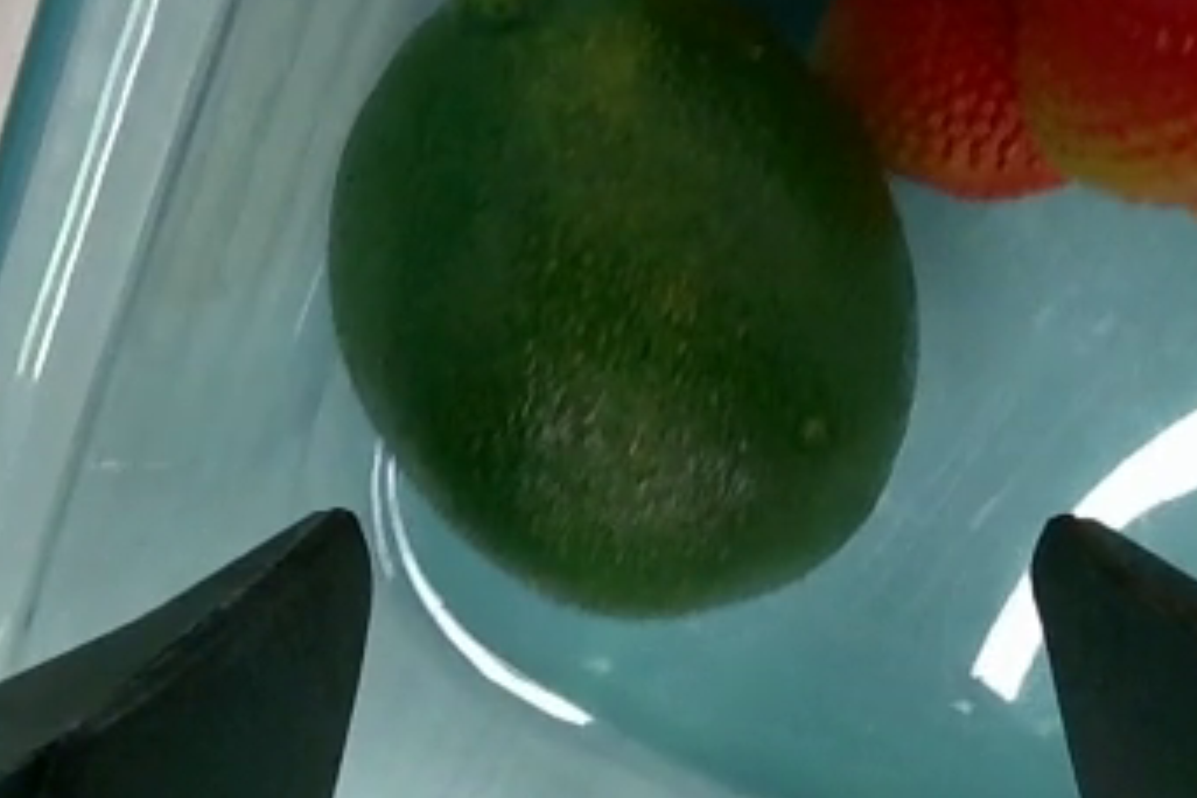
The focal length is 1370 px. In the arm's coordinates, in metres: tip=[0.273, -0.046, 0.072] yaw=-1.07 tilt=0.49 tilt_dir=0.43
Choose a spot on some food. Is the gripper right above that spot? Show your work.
Food: at (621, 267)
Spot straight below the gripper: (712, 556)
Offset right in the picture ≈ -0.009 m
Offset up in the picture ≈ 0.033 m
Picture right, in the arm's axes = (cos(yaw), sin(yaw)) = (cos(-1.07), sin(-1.07)) = (0.480, -0.877)
Picture up, in the arm's axes = (-sin(yaw), cos(yaw)) = (0.877, 0.480)
Move = offset right × picture right + offset up × picture up = -0.009 × (0.480, -0.877) + 0.033 × (0.877, 0.480) = (0.025, 0.024) m
Goal = tip + move = (0.273, -0.046) + (0.025, 0.024) = (0.298, -0.022) m
Distance to move = √(0.025² + 0.024²) = 0.035 m
Lined up (within 0.02 m)? 0.035 ≥ 0.02, so no
